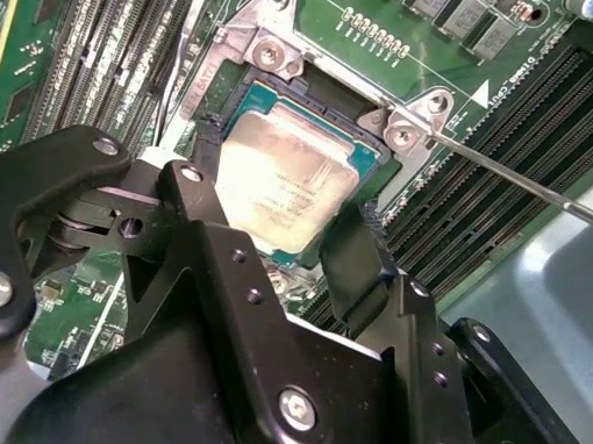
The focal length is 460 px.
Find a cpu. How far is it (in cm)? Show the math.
Location: (294, 174)
Endpoints: (225, 142), (338, 210)
Apparent size = sqrt((338 - 225)**2 + (210 - 142)**2) = 132 px
Actual size ~ 4.3 cm
Distance = focal length * actual size / apparent size = 460 * 4.3 / 132 = 15.0 cm
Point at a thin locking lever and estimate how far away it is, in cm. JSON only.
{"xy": [526, 181], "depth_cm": 10.1}
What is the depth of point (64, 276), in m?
0.18
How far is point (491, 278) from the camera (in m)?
0.17
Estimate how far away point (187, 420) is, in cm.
6.0
